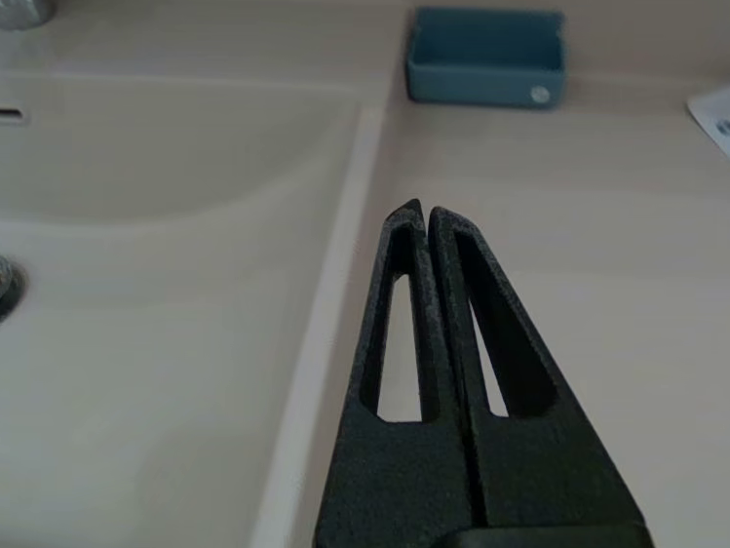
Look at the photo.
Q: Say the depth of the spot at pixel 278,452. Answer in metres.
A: 0.265 meters from the camera.
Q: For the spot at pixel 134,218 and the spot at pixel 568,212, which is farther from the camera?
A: The spot at pixel 134,218 is further.
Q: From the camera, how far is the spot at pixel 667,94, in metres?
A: About 0.476 meters from the camera.
